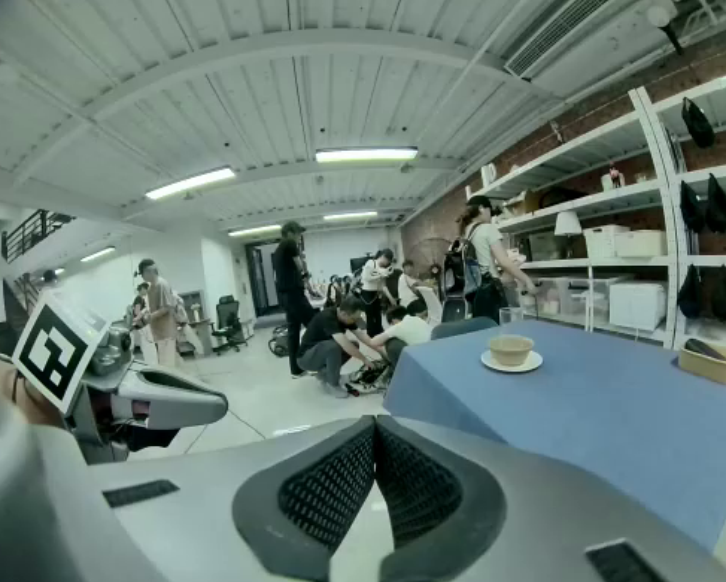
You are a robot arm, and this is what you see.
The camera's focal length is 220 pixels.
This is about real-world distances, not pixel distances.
Let me check the distance from the point at (286,211) to the point at (201,376). Tell me briefly.
Around 3.7 m, point to point.
Let me check the distance from the point at (452,163) to the point at (227,379). Tell me briefly.
Around 4.7 m, point to point.
Let me check the distance from the point at (544,181) to the point at (391,139). Tell me briefly.
Around 1.9 m, point to point.
Determine whether the point at (191,309) is located at a distance greater than 2 m from the camera.
Yes
What's the camera depth reading for the point at (544,181)? Answer in a sentence.
It's about 1.8 m away.
The point at (452,163) or the point at (391,139): which one is farther away from the camera? Answer in a sentence.
It's the point at (452,163).
What depth would a depth sensor at the camera report for the point at (286,211)? Answer in a sentence.
The camera is 4.8 m from the point at (286,211).
From where this photo was taken, how far away is the point at (201,376)? Tell me briefly.
Estimated at 2.8 m.
